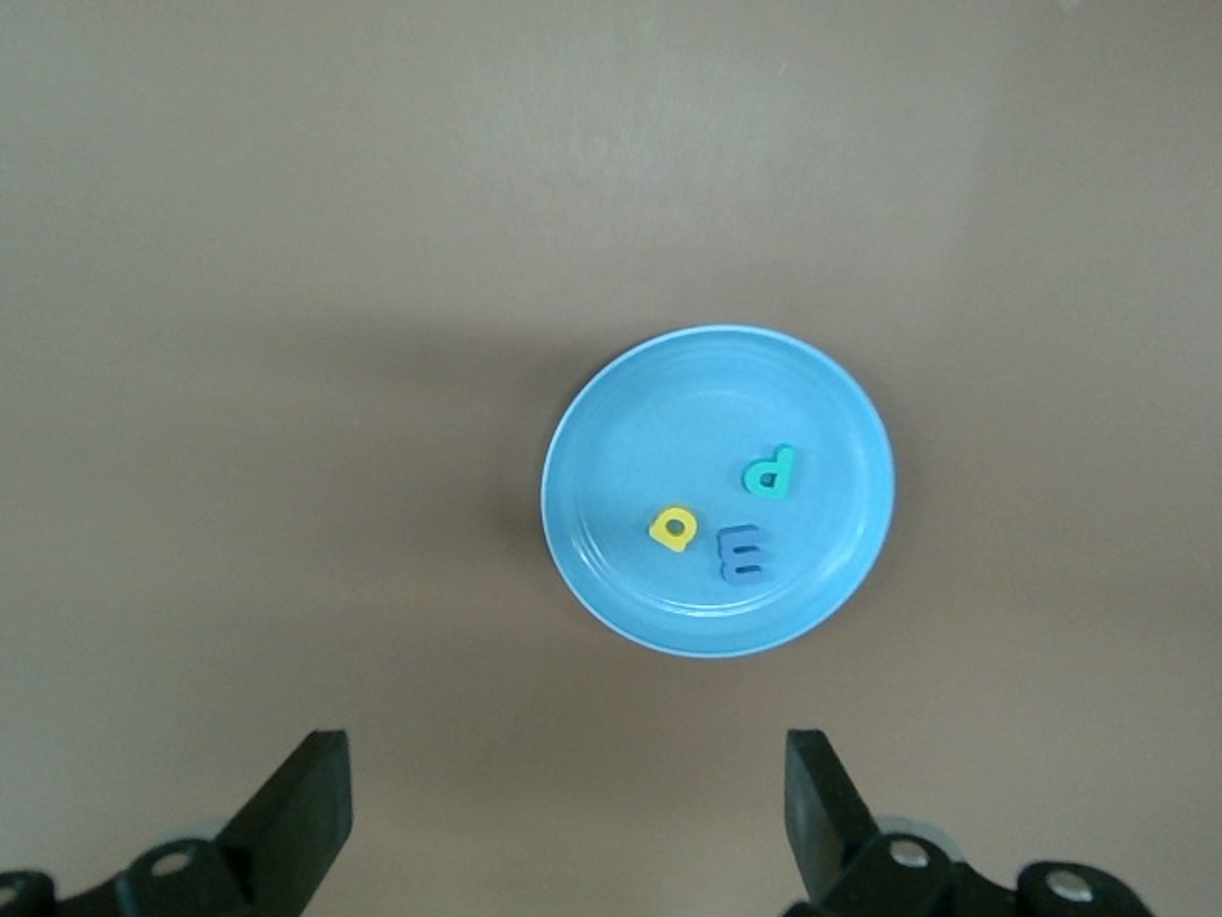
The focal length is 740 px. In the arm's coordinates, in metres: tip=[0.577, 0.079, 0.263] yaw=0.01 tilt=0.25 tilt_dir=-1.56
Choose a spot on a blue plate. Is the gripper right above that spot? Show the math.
Blue plate: pixel (718, 472)
Spot straight below the gripper: (596, 422)
Gap right in the image ≈ 0.070 m
Gap up in the image ≈ -0.035 m
Image right, in the arm's axes = (cos(yaw), sin(yaw)) = (cos(0.01), sin(0.01)) = (1.000, 0.010)
Image up, in the arm's axes = (-sin(yaw), cos(yaw)) = (-0.010, 1.000)
Move = gap right × image right + gap up × image up = 0.070 × (1.000, 0.010) + (-0.035) × (-0.010, 1.000) = (0.070, -0.034) m
New position = tip + move = (0.577, 0.079) + (0.070, -0.034) = (0.647, 0.045) m
Distance to move = √(0.070² + (-0.034)²) = 0.078 m
Lined up (within 0.02 m)? 0.078 ≥ 0.02, so no
